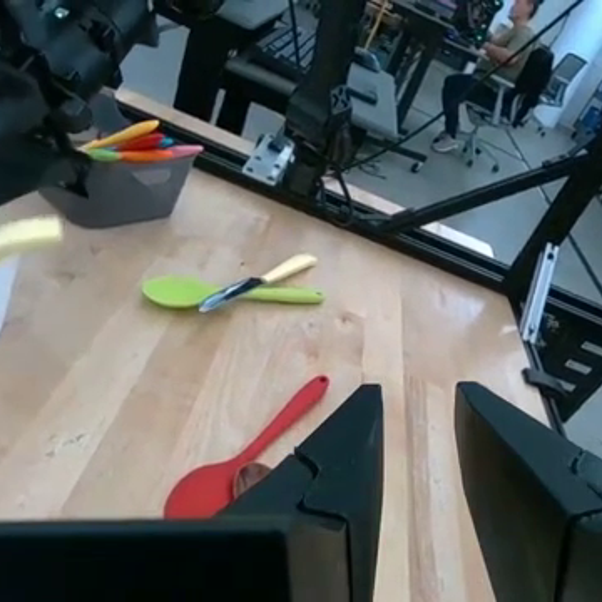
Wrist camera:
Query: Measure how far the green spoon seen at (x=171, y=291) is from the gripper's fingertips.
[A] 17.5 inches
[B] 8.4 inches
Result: [A] 17.5 inches
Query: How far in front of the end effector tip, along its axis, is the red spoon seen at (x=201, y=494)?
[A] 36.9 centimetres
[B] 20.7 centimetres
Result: [B] 20.7 centimetres
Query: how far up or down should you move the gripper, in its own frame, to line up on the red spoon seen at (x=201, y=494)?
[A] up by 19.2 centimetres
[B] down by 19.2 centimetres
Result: [B] down by 19.2 centimetres
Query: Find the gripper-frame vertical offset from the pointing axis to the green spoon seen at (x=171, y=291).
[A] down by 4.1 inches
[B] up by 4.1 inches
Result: [A] down by 4.1 inches
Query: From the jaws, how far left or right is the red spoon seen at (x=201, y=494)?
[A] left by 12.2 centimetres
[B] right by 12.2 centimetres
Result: [A] left by 12.2 centimetres
